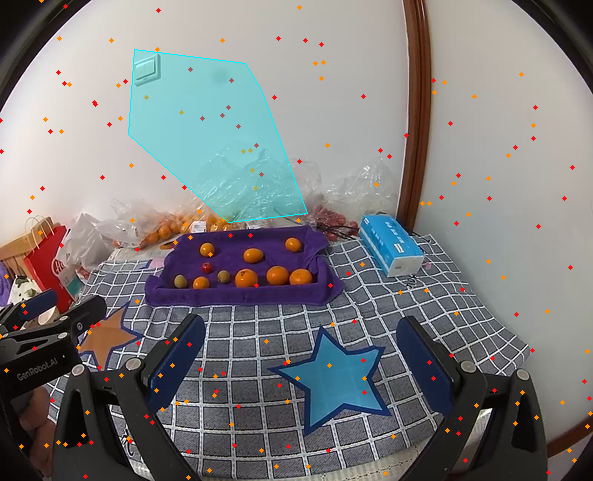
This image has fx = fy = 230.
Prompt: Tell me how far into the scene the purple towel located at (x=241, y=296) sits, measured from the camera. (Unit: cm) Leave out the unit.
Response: 38.8

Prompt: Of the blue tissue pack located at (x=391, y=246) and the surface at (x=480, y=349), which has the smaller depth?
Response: surface at (x=480, y=349)

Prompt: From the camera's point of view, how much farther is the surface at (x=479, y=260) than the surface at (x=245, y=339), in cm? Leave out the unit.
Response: 9.3

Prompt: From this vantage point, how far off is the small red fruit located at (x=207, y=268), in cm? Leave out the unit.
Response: 45.5

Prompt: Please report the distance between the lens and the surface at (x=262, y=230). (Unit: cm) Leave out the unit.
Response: 54.7

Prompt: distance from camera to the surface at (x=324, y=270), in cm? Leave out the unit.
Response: 42.6

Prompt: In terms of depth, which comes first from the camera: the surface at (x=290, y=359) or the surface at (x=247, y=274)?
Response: surface at (x=290, y=359)

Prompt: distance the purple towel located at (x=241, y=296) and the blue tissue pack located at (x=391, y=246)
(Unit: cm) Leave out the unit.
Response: 30.3

